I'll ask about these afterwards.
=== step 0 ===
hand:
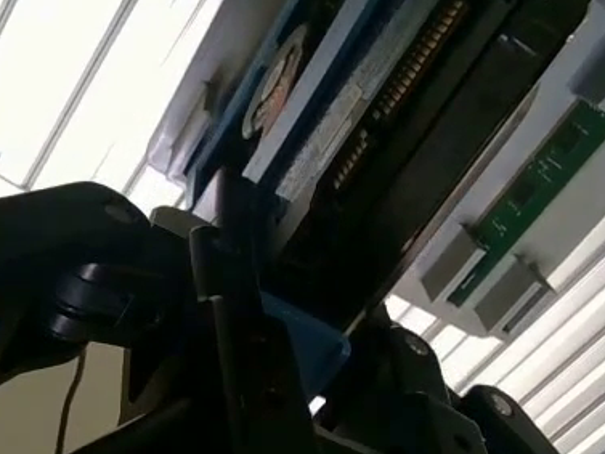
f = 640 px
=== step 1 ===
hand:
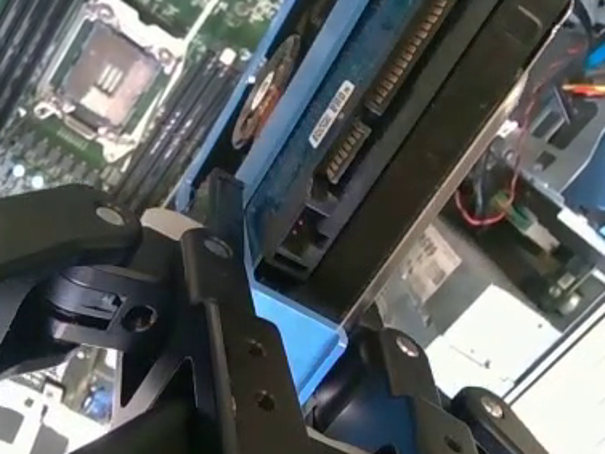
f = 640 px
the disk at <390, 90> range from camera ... 13 cm
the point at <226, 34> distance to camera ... 45 cm
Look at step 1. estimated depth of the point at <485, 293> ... 38 cm
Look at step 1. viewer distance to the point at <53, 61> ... 44 cm
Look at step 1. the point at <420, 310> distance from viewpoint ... 41 cm
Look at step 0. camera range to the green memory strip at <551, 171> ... 29 cm
